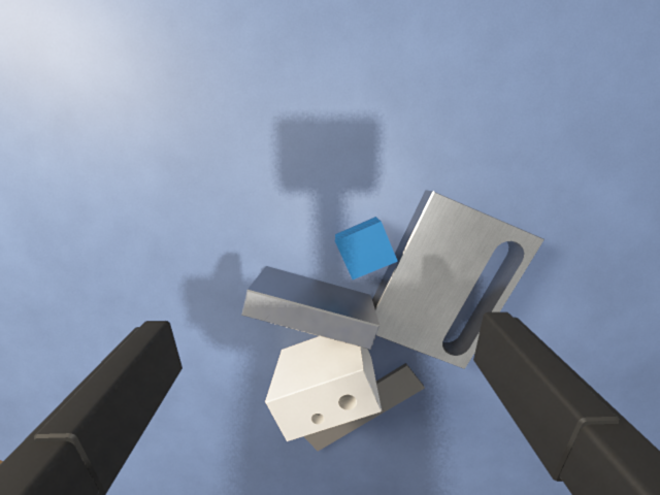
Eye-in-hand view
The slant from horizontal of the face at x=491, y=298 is 90°.
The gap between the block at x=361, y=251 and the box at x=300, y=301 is 1.4 centimeters.
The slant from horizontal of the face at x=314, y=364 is 90°.
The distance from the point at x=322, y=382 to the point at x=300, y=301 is 4.7 centimeters.
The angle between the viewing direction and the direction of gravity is 14°.
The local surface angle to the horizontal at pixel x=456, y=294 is 0°.
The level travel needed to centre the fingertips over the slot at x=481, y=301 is 10.0 centimeters.
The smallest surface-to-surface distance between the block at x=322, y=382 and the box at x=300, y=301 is 0.8 centimeters.
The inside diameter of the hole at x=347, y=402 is 1.1 centimeters.
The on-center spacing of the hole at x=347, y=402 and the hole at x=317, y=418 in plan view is 2.1 centimeters.
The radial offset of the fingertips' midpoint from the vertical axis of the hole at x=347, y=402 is 7.1 centimeters.
